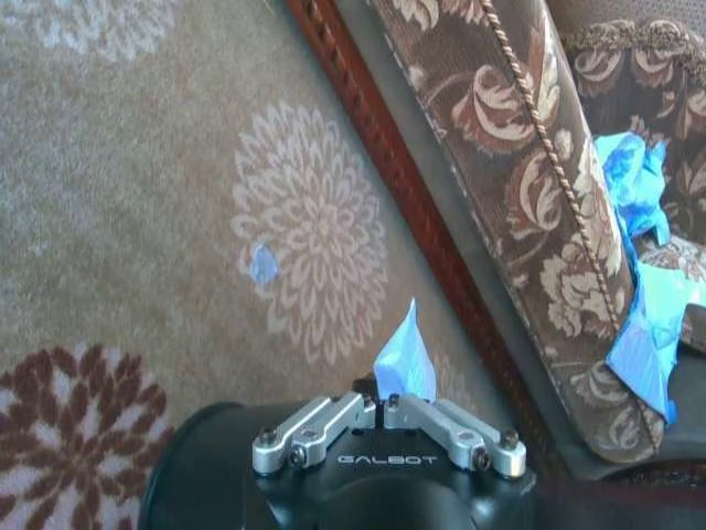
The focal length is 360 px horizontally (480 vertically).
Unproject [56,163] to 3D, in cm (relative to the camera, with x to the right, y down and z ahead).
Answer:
(-39.2, -10.2, 46.5)

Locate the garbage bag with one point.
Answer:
(405,358)

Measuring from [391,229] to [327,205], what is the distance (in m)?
0.221

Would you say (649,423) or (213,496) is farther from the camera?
(649,423)

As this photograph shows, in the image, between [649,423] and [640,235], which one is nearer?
[649,423]

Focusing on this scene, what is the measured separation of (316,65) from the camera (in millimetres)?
866

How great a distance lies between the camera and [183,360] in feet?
1.767

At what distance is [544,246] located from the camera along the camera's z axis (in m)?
0.724

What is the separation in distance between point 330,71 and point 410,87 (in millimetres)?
197

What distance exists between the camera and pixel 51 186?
45.6cm

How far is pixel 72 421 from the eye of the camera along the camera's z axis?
0.431 metres

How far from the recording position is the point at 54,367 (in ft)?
1.402

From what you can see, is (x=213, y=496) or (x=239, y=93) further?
(x=239, y=93)

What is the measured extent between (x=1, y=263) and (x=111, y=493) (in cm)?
23.9

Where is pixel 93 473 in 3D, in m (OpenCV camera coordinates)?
(-0.324, 0.187, 0.437)

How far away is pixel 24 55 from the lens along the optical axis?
0.461m

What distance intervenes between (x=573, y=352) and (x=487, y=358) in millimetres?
238

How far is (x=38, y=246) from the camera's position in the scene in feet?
1.430
